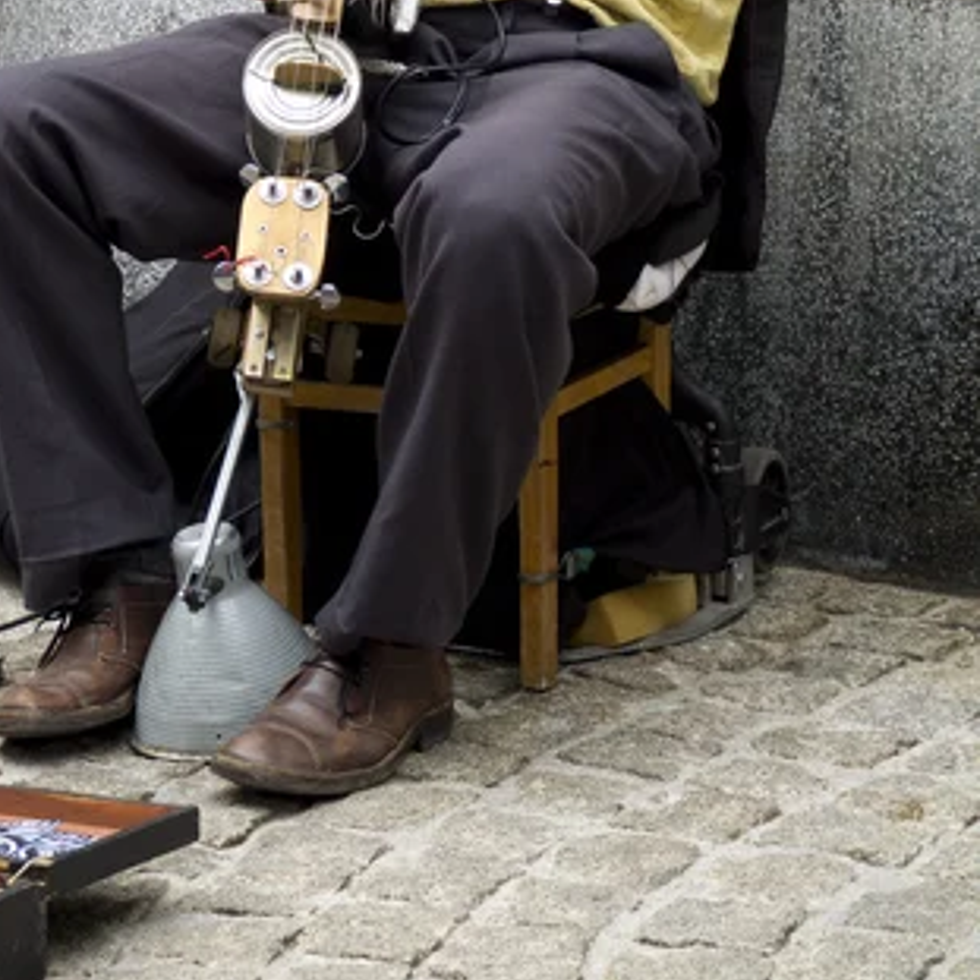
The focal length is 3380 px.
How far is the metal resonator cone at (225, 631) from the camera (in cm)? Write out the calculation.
Opposite edges: (233, 525), (176, 759)
Physical size ~ 26.0 cm
Apparent size = sqrt((233 - 176)**2 + (759 - 525)**2) = 241 px
Depth = focal length * physical size / apparent size = 3380 * 26.0 / 241 = 364.6 cm
